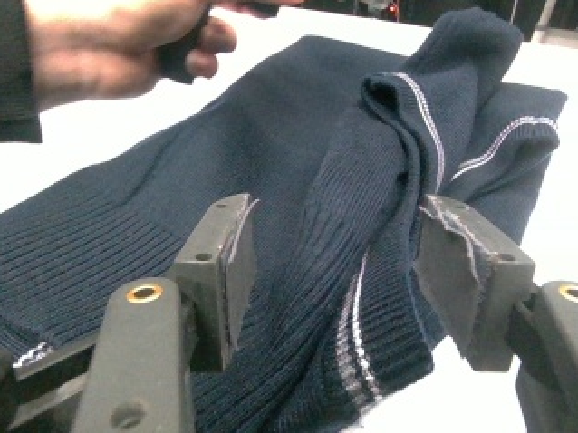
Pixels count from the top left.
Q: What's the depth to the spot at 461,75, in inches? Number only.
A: 9.8
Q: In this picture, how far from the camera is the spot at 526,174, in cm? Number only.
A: 22.6
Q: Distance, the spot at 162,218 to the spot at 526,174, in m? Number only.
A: 0.210
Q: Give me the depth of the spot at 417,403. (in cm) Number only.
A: 14.9
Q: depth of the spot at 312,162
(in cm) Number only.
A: 24.8
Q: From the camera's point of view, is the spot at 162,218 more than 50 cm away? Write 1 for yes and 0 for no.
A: 0
